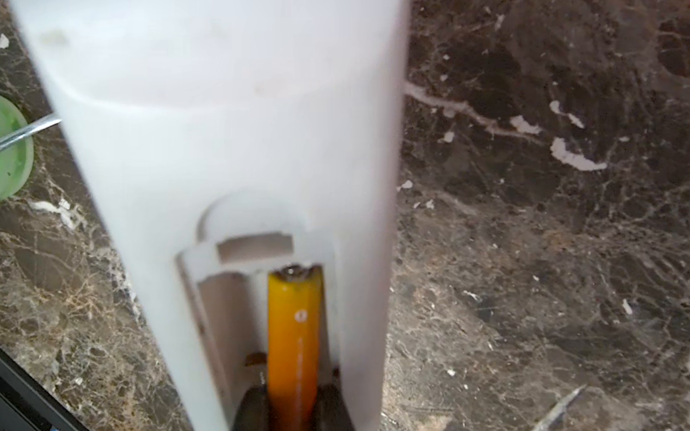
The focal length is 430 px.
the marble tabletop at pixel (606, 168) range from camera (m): 0.18
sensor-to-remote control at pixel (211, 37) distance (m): 0.05
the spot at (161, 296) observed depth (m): 0.07
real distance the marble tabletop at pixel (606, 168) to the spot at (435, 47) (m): 0.08
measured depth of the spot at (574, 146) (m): 0.18
